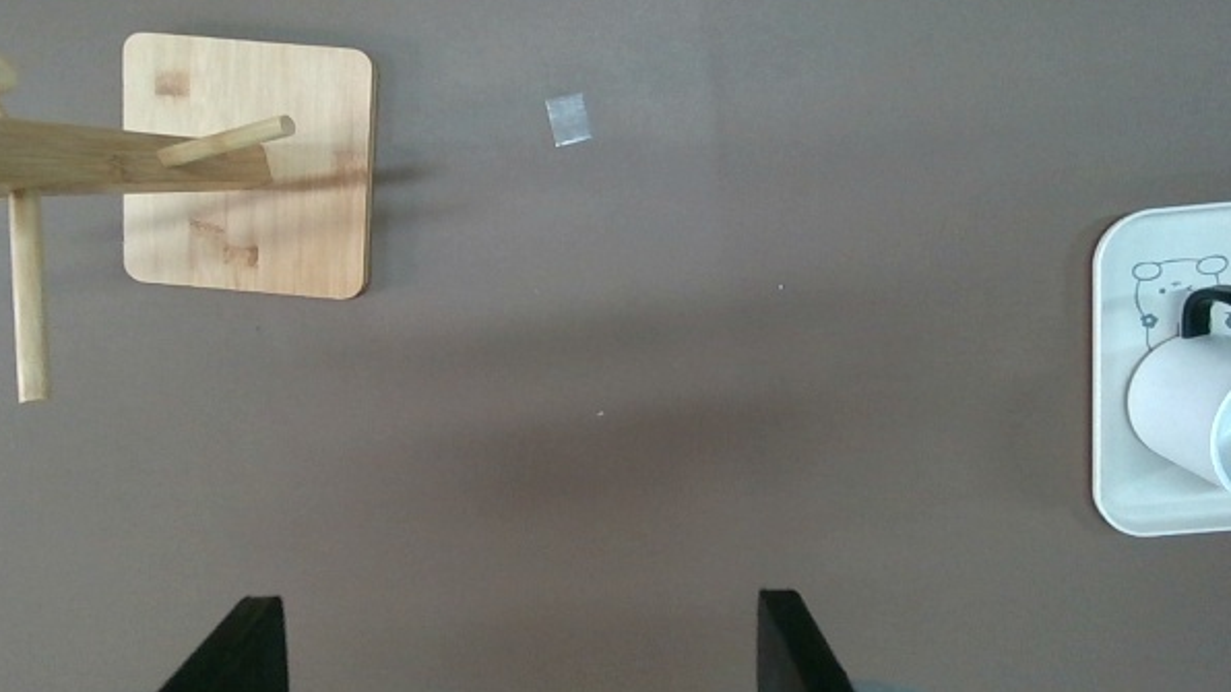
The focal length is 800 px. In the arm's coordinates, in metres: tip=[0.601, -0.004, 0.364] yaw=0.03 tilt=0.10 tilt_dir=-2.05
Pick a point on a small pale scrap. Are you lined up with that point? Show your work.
Small pale scrap: at (566, 114)
Going straight down, the gripper lands at: (587, 306)
Offset right in the picture ≈ -0.011 m
Offset up in the picture ≈ 0.123 m
Picture right, in the arm's axes = (cos(yaw), sin(yaw)) = (cos(0.03), sin(0.03)) = (1.000, 0.030)
Picture up, in the arm's axes = (-sin(yaw), cos(yaw)) = (-0.030, 1.000)
Move = offset right × picture right + offset up × picture up = -0.011 × (1.000, 0.030) + 0.123 × (-0.030, 1.000) = (-0.015, 0.123) m
Goal = tip + move = (0.601, -0.004) + (-0.015, 0.123) = (0.586, 0.119) m
Length of the move = √((-0.015)² + 0.123²) = 0.124 m
Lined up (within 0.02 m)? 0.124 ≥ 0.02, so no
